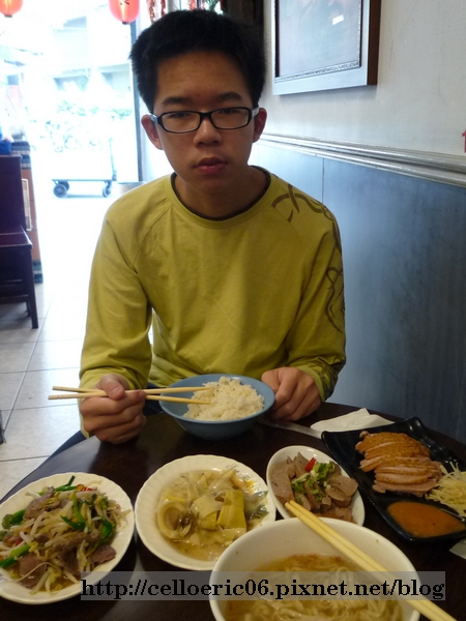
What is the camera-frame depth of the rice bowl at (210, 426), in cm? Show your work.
Edge pixels: (159, 403), (273, 403)
Actual span parallel to the image plane: about 15.0 cm
Span in the image = 273 - 159 = 114 px
Focal length: about 450 px
Distance from the camera = focal length * actual span / span in the image = 450 * 15.0 / 114 = 59.2 cm
